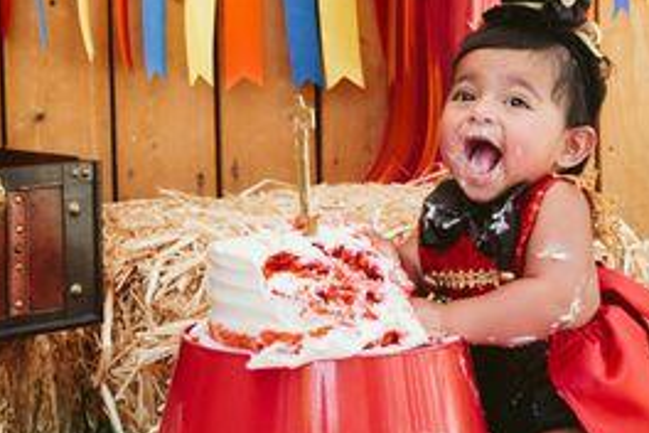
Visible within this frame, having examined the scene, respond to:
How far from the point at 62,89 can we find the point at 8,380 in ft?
2.17

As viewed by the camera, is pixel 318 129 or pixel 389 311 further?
pixel 318 129

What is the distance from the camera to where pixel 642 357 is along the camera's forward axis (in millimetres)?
1972

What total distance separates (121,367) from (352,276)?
749 millimetres

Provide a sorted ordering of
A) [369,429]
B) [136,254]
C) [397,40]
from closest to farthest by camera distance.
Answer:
[369,429] < [136,254] < [397,40]

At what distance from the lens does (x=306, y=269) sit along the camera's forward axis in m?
1.69

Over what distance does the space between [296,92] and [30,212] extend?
0.79 m

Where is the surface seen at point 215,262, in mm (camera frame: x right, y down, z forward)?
(-105, 44, 1712)

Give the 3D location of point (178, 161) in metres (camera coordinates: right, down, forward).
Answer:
(-0.24, -0.09, 2.92)

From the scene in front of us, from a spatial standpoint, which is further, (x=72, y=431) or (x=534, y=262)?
(x=72, y=431)

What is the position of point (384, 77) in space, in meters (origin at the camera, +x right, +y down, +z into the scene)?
(0.10, -0.23, 2.96)

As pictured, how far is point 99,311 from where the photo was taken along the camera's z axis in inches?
91.6

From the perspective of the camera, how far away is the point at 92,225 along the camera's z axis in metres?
2.30

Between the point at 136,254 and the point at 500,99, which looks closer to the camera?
the point at 500,99

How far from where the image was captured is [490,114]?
6.33ft

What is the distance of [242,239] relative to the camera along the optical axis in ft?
5.66

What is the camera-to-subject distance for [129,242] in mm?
2404

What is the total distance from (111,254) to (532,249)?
27.8 inches

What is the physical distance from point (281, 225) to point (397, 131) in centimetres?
58

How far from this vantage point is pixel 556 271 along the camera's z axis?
191 cm

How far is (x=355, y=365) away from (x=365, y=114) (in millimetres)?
1359

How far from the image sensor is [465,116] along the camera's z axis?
1.94 meters

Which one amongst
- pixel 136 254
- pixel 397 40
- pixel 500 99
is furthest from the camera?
pixel 397 40
